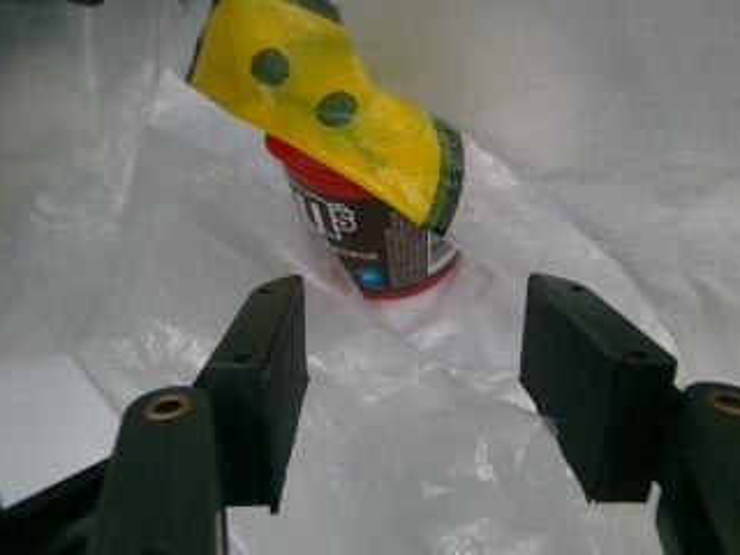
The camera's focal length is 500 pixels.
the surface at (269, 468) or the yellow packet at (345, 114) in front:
The surface at (269, 468).
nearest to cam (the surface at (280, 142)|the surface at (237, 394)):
The surface at (237, 394).
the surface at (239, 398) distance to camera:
0.070 m.
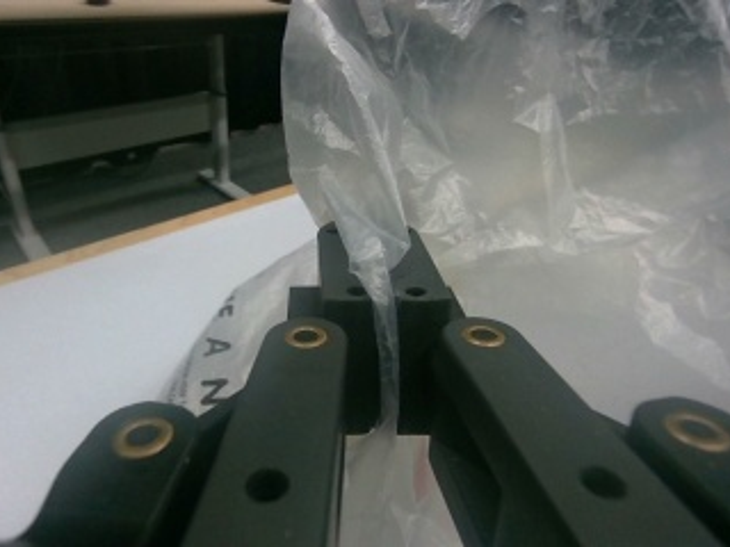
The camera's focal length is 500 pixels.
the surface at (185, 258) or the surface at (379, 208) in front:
The surface at (379, 208).
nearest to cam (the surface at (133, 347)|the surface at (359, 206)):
The surface at (359, 206).
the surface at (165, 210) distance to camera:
1.850 m.
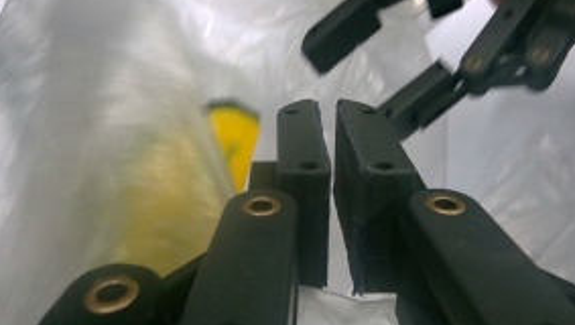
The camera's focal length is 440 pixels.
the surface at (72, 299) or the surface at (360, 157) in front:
The surface at (72, 299).
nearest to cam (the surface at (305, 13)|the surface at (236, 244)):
The surface at (236, 244).
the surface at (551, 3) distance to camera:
0.162 m.
